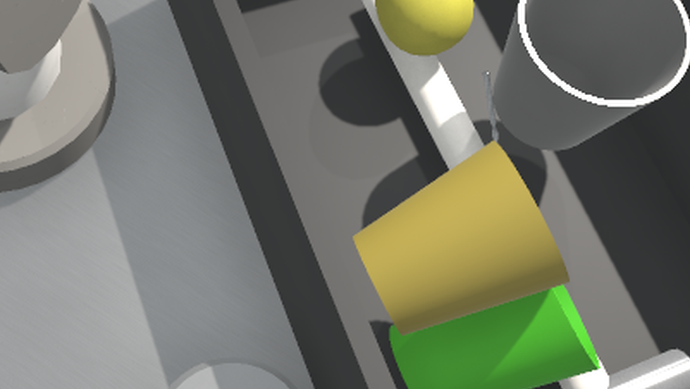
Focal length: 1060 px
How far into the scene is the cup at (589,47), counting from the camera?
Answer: 60.9 centimetres.
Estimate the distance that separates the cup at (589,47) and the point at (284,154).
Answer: 20.7 centimetres.
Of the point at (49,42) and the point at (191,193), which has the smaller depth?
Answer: The point at (49,42).
